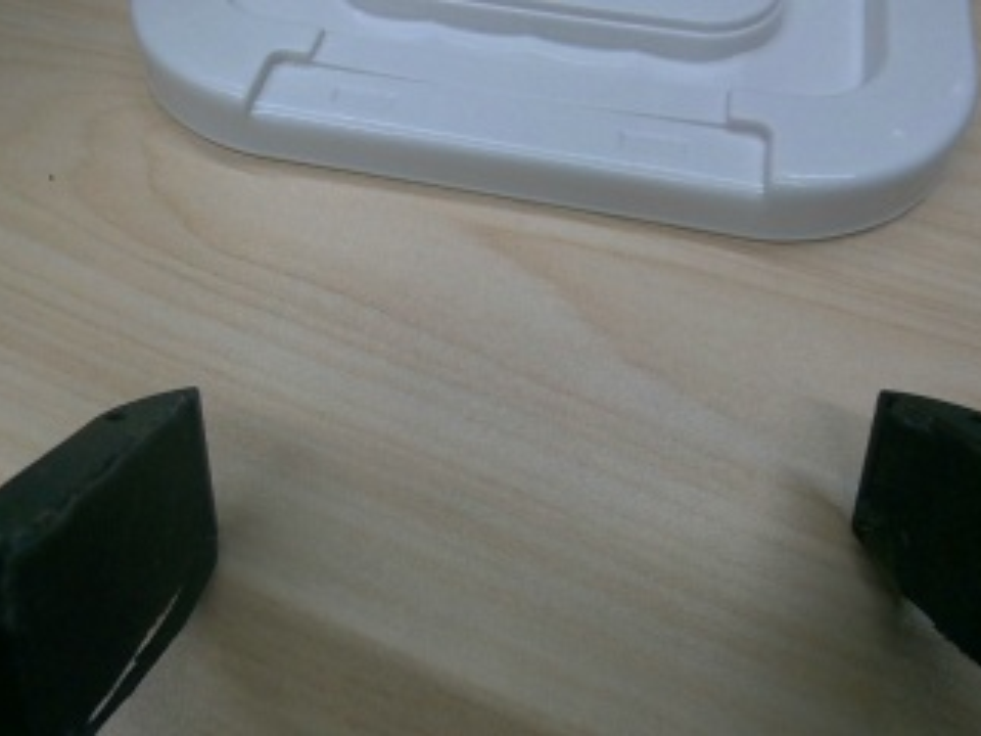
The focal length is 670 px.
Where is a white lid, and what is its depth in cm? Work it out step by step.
Location: (758, 118)
Endpoints: (179, 119), (967, 119)
Apparent size = 967 - 179 = 788 px
Actual size ≈ 14.6 cm
Depth = focal length * actual size / apparent size = 670 * 14.6 / 788 = 12.4 cm
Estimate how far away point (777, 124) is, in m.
0.12
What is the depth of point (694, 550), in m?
0.10
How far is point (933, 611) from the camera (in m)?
0.07
